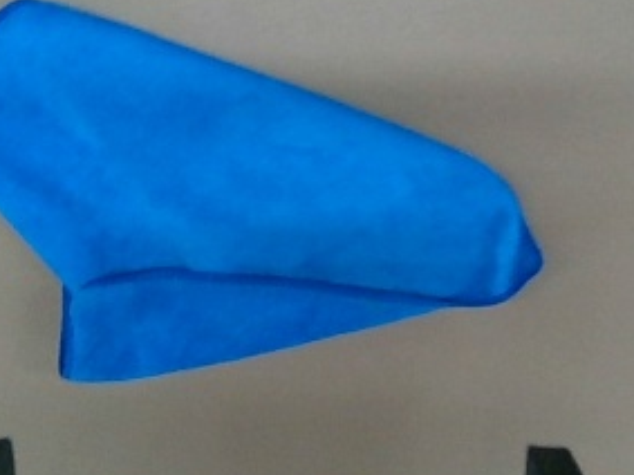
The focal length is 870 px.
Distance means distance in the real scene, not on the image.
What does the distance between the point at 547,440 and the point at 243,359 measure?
0.20m

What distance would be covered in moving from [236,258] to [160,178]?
0.07 m

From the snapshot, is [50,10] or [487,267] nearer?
[50,10]

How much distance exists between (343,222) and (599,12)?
18.7cm

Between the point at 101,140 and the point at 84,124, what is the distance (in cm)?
1.3

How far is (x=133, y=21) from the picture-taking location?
470mm

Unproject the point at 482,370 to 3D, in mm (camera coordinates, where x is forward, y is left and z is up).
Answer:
(539, -102, -81)

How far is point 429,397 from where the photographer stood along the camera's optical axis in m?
0.55

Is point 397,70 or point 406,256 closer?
point 397,70

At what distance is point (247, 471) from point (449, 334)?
15.4 cm

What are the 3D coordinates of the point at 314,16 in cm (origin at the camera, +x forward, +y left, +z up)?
(47.0, 0.1, 12.2)

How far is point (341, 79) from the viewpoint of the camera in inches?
18.95

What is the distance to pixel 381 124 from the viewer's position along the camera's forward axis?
0.49m

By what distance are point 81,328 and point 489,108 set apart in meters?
0.27

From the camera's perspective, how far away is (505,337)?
532 mm

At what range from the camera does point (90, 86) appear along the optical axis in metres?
0.48

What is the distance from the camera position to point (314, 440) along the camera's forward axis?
1.817ft

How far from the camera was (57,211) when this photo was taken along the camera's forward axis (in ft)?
1.65

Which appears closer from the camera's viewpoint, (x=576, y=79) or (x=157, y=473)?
(x=576, y=79)

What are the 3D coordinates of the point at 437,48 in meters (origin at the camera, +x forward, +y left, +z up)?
(0.476, -0.068, 0.106)

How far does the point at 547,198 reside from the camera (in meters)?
0.50

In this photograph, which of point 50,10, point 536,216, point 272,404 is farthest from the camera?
point 272,404

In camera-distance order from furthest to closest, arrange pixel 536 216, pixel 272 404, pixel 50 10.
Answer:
pixel 272 404
pixel 536 216
pixel 50 10
